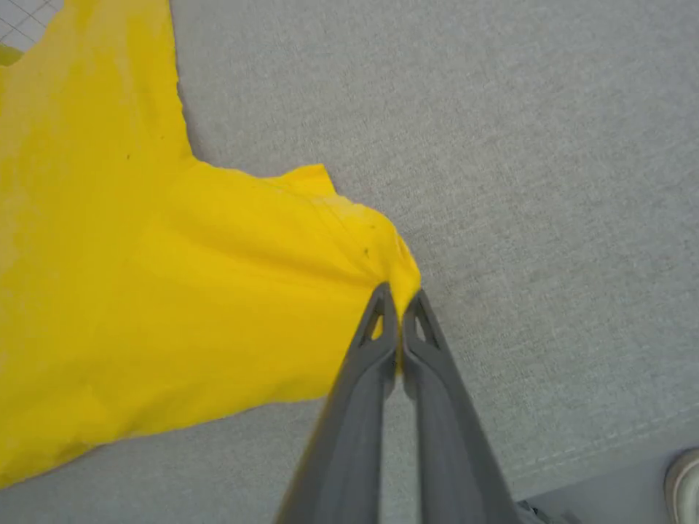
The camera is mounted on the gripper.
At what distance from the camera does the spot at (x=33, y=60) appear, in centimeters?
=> 28.5 cm
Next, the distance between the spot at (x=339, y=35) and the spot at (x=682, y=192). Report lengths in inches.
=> 7.6 in
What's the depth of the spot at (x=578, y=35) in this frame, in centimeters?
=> 16.4 cm
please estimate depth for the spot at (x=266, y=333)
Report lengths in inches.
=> 6.8 in
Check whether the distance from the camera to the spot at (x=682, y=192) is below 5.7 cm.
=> no
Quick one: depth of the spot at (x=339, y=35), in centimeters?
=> 20.9 cm
